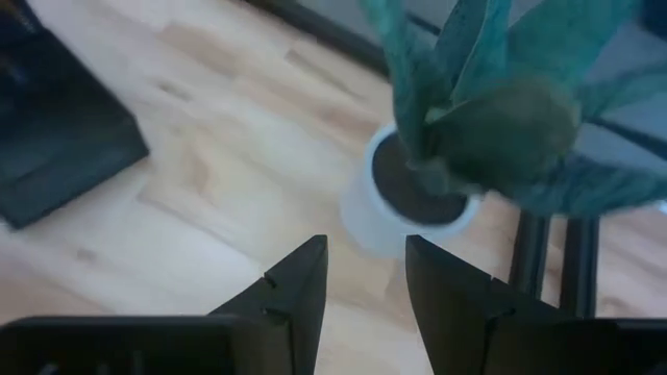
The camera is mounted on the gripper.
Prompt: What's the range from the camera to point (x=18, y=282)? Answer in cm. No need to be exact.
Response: 23cm.

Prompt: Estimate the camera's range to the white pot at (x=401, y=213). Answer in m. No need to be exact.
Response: 0.24m.

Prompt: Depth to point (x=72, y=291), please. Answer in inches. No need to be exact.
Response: 9in.

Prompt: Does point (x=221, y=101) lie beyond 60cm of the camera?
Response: Nope.

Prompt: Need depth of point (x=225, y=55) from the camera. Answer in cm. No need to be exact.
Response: 34cm.

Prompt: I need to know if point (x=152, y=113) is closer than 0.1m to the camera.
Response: Nope.

